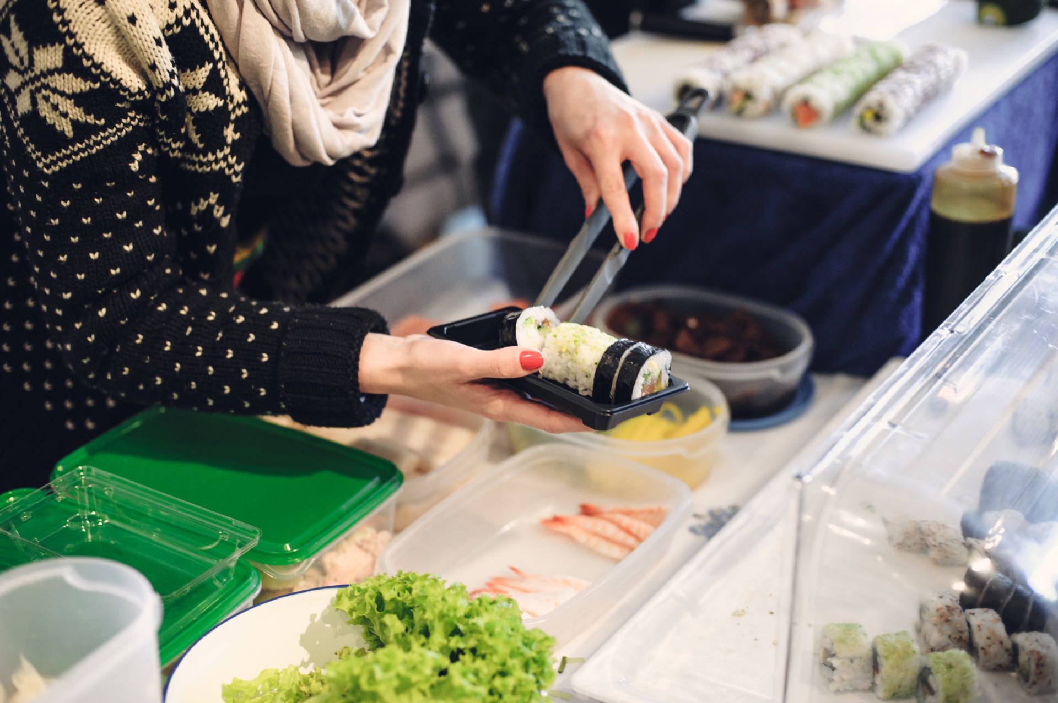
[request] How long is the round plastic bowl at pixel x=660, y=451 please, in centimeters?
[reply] 17.1 centimeters.
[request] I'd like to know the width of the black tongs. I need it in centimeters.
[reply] 4.0 centimeters.
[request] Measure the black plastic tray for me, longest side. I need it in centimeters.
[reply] 15.6 centimeters.
